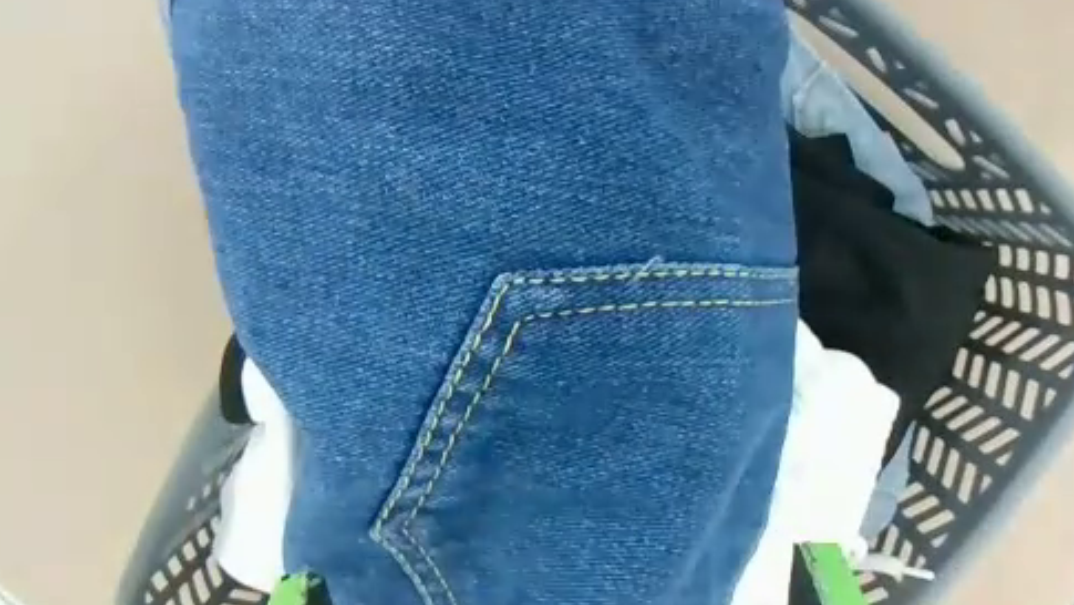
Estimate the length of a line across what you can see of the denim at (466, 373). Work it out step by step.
Real size ~ 10.1 cm
Edges: (268, 380), (790, 362)
Apparent size = sqrt((790 - 268)**2 + (380 - 362)**2) = 522 px
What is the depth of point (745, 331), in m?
0.15
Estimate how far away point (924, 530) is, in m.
0.26
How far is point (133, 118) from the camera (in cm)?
31.0
